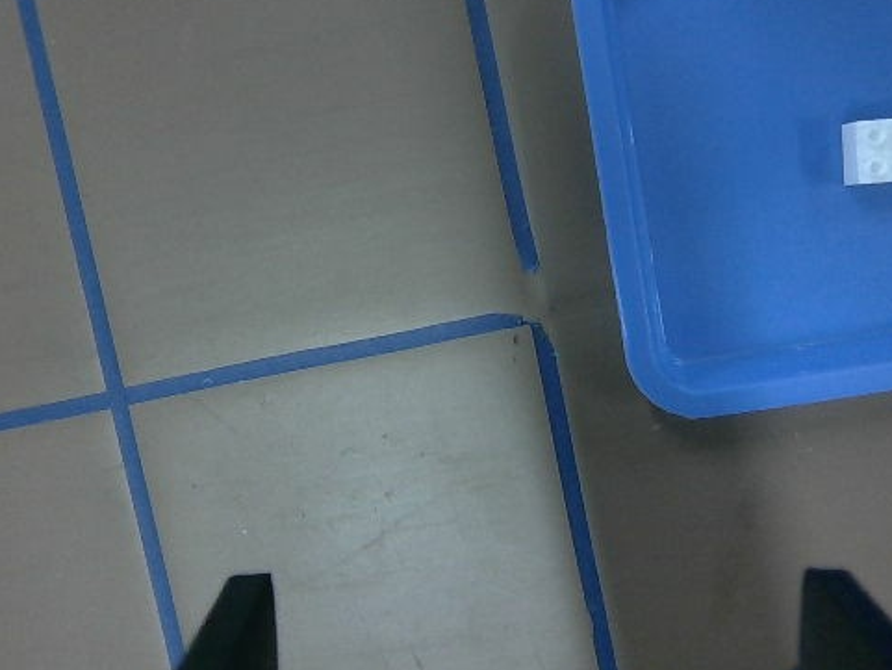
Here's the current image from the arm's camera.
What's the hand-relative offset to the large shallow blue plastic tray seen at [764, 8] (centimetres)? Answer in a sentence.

Go 13.9 cm to the right, 16.5 cm up and 30.8 cm forward.

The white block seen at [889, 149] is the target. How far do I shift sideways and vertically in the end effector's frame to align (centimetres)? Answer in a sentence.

The sideways and vertical offset from the gripper's axis to the white block seen at [889, 149] is 19.7 cm to the right and 9.0 cm up.

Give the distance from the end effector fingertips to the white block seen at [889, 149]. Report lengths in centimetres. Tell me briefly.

35.8 cm.

